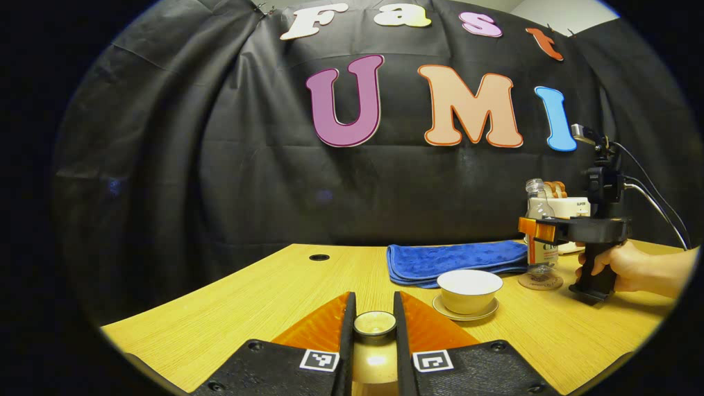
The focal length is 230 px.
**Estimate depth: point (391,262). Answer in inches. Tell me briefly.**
It's 17.1 inches away.

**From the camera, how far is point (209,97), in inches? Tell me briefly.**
Its depth is about 21.2 inches.

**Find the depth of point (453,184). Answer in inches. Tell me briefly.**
Roughly 23.7 inches from the viewpoint.

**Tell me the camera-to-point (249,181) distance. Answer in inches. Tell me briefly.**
25.8 inches or so.

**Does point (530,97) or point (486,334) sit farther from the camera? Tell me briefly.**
Point (530,97) is further away.

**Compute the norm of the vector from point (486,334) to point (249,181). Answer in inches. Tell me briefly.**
28.3 inches or so.

